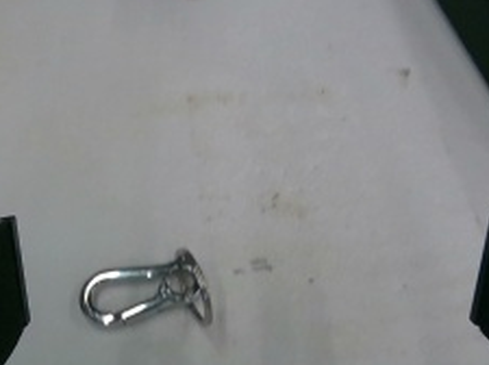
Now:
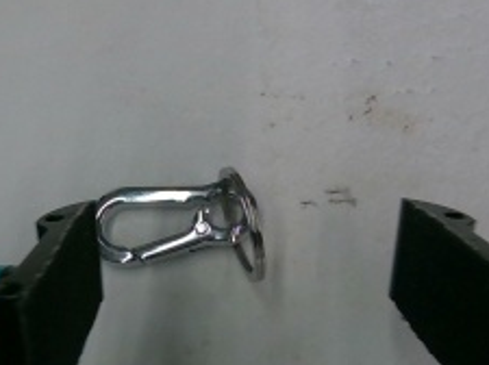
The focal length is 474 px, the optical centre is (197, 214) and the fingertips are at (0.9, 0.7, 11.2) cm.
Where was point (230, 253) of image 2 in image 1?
[186, 310]
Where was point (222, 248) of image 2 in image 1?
[181, 307]
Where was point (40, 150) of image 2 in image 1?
[40, 247]
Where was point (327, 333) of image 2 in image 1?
[260, 361]
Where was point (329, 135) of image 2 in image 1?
[249, 223]
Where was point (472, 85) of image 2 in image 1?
[341, 184]
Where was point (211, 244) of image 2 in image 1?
[173, 304]
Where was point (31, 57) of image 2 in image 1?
[28, 178]
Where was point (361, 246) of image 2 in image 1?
[279, 298]
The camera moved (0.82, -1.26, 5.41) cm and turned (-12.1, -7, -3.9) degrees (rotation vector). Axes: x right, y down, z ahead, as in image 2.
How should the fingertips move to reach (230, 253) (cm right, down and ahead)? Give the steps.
Match in image 1: (186, 310)
Lens distortion: small
Corrected for the turn = (186, 310) rotated by (12.1, 7, 3.9) degrees = (241, 210)
Parallax in y = 210 - 253 = -43 px
Pixels from centre = 210 - 214 = -4 px
Depth = (focal length * move down - pixels from centre * move ahead) / parallax = (474 * (-1.26) - (-4) * 5.41) / (-43) = (-597.24 - (-21.64)) / (-43) = -575.6 / (-43) = 13.4 cm
Right of the camera = (x - centre x) * depth / focal length = (230 - 197) * 13.4 / 474 = 0.9 cm
Down from the camera = (y - centre y) * depth / focal length = (253 - 214) * 13.4 / 474 = 1.1 cm
From the fingertips = (right, down, depth) - fingertips = (0.9, 1.1, 13.4) - (0.9, 0.7, 11.2) = (0.0, 0.4, 2.2) cm
Between the fingers? no
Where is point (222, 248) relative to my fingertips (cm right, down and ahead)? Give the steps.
Match in image 1: (181, 307)
Lens distortion: small
Corrected for the turn = (181, 307) rotated by (12.1, 7, 3.9) degrees = (236, 206)
Parallax in y = 206 - 248 = -42 px
Pixels from centre = 206 - 214 = -8 px
Depth = (focal length * move down - pixels from centre * move ahead) / parallax = (474 * (-1.26) - (-8) * 5.41) / (-42) = (-597.24 - (-43.28)) / (-42) = -553.96 / (-42) = 13.2 cm
Right of the camera = (x - centre x) * depth / focal length = (222 - 197) * 13.2 / 474 = 0.7 cm
Down from the camera = (y - centre y) * depth / focal length = (248 - 214) * 13.2 / 474 = 0.9 cm
From the fingertips = (right, down, depth) - fingertips = (0.7, 0.9, 13.2) - (0.9, 0.7, 11.2) = (-0.2, 0.2, 2.0) cm
Between the fingers? no
